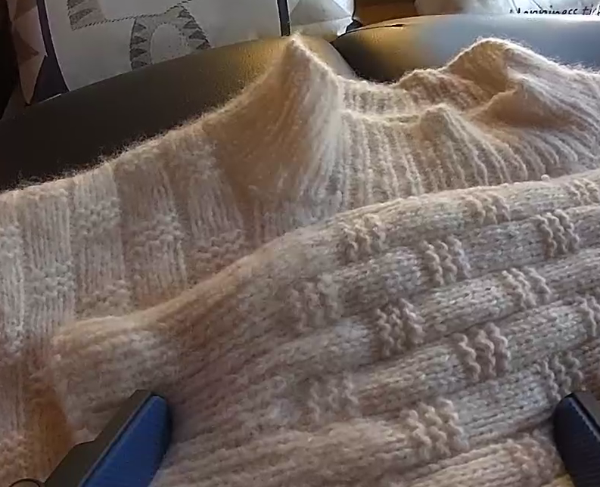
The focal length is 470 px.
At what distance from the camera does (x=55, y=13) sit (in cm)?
52.4

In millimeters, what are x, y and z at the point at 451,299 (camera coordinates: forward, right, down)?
(115, 39, 15)

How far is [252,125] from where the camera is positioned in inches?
6.31

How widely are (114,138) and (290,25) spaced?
0.460 meters

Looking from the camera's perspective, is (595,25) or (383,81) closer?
(383,81)

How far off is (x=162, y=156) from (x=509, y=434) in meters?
0.143

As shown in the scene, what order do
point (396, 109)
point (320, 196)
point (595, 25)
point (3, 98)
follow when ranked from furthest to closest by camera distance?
point (3, 98)
point (595, 25)
point (396, 109)
point (320, 196)

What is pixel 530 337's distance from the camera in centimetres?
10.8

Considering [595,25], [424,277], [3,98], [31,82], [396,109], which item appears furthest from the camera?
[3,98]

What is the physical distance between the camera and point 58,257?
14.8 cm

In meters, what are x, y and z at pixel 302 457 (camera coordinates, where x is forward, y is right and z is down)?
(0.099, 0.000, 0.049)

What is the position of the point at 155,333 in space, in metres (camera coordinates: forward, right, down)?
(0.123, -0.040, 0.024)

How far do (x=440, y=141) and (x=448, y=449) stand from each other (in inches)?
4.27

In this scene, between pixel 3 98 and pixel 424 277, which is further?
pixel 3 98

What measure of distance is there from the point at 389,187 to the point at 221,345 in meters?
0.074

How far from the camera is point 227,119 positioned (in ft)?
0.542

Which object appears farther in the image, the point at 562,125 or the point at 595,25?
the point at 595,25

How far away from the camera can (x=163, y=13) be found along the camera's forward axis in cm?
55.9

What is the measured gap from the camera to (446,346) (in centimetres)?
10.9

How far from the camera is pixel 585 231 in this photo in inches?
4.84

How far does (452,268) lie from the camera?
120mm

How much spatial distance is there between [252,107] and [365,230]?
2.69 inches

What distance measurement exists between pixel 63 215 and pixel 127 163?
31mm
